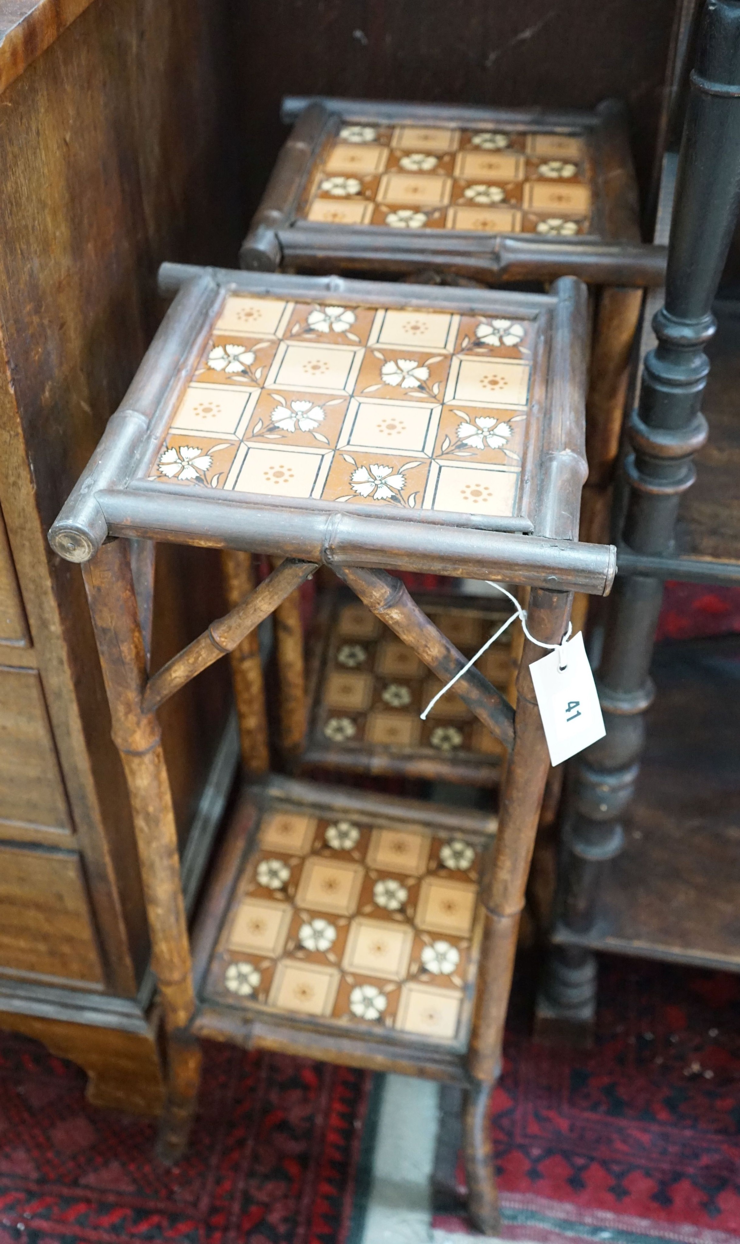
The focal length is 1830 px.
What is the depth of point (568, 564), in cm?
99.4
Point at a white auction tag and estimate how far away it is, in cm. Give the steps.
Location: (567, 699)
Edge pixels: (562, 644), (572, 755)
Size in the image = √((572 − 562)² + (755 − 644)²) = 111 px
Physical size ≈ 6.5 cm
Depth = focal length × physical size ÷ size in the image = 1830 × 6.5 ÷ 111 = 107.2 cm
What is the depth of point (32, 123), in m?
1.058
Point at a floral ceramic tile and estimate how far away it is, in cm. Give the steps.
Location: (354, 407)
Edge pixels: (179, 407), (526, 407)
Size in the image = 526 − 179 = 347 px
Physical size ≈ 21.0 cm
Depth = focal length × physical size ÷ size in the image = 1830 × 21.0 ÷ 347 = 110.7 cm
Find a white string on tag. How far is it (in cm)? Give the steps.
Location: (495, 637)
Edge pixels: (419, 714), (571, 622)
Size in the image = √((571 − 419)² + (714 − 622)²) = 178 px
Physical size ≈ 10.1 cm
Depth = focal length × physical size ÷ size in the image = 1830 × 10.1 ÷ 178 = 103.8 cm
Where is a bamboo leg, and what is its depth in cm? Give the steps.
Location: (511, 887)
Edge pixels: (471, 1215), (541, 589)
Size in the image = √((541 − 471)² + (1215 − 589)²) = 630 px
Physical size ≈ 40.6 cm
Depth = focal length × physical size ÷ size in the image = 1830 × 40.6 ÷ 630 = 117.9 cm
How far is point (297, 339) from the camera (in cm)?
115.8
